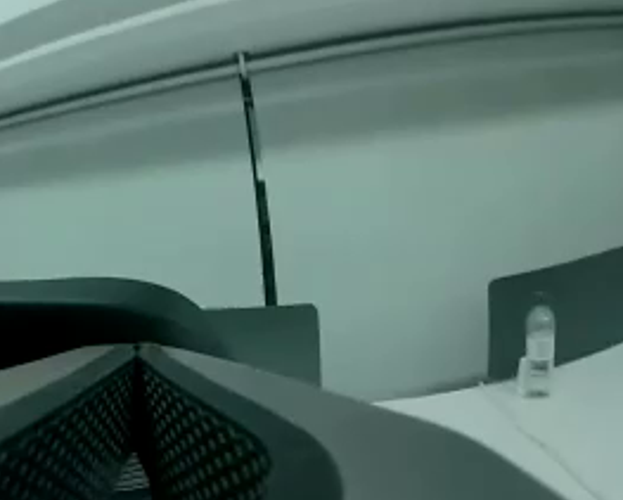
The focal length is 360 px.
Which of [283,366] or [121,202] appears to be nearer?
[283,366]

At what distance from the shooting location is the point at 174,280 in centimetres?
107.0

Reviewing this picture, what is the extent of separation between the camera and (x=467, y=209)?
3.734 feet

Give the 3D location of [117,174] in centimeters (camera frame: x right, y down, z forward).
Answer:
(-63.3, -24.6, 105.6)

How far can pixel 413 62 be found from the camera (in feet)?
3.700

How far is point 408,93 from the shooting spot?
1.126 meters

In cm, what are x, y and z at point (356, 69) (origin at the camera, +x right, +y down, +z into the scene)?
(17.4, -55.5, 111.5)

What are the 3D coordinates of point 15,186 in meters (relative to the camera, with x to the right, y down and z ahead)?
(-1.093, -0.213, 1.018)

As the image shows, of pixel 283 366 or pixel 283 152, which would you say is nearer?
pixel 283 366

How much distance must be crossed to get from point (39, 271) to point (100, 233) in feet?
0.974

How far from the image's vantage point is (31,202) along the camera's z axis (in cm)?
102.6

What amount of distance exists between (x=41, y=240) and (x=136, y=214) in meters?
0.397

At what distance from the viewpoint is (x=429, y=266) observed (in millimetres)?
1131

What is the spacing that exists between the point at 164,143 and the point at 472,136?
3.202 ft

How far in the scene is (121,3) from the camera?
0.855m

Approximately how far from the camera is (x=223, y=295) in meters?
1.083

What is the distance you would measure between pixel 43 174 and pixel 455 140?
1.412 metres

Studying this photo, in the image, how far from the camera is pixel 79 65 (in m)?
0.911

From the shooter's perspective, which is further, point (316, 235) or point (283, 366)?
point (316, 235)

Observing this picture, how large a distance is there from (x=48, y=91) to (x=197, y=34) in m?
0.626

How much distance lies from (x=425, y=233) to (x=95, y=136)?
1123 mm
